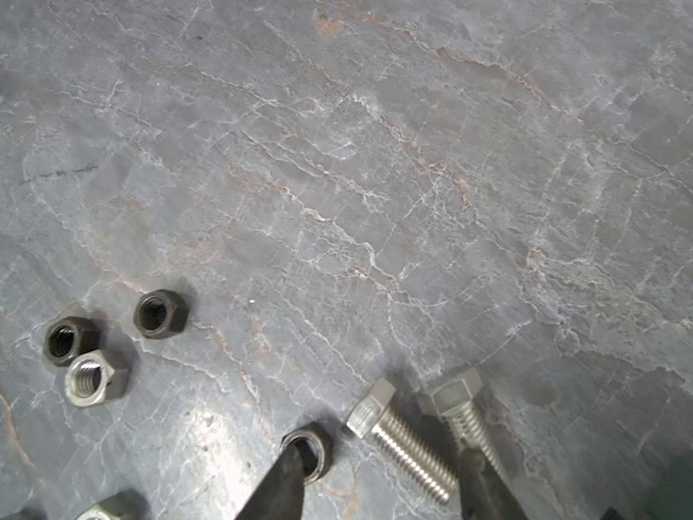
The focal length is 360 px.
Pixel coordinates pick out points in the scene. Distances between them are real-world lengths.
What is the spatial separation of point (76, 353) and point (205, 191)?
9.9 centimetres

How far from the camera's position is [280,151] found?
0.674ft

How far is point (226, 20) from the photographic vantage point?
0.237 meters

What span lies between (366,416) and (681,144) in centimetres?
18.4

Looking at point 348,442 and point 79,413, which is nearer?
point 348,442

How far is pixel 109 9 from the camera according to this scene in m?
0.262

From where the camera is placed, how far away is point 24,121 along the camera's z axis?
25.4cm

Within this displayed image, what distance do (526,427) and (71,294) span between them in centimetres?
24.3

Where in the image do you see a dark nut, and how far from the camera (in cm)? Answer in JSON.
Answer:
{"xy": [313, 450], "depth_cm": 16.2}

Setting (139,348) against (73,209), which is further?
(73,209)

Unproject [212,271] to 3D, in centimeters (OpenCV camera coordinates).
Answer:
(-7.0, 0.6, 19.8)

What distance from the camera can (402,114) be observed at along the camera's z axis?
0.194 metres

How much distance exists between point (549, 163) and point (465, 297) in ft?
0.241

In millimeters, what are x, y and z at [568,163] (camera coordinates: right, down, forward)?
(107, -43, 168)

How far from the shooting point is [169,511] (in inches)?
6.86

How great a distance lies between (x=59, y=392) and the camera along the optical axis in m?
0.202

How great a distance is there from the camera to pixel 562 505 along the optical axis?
13.8cm
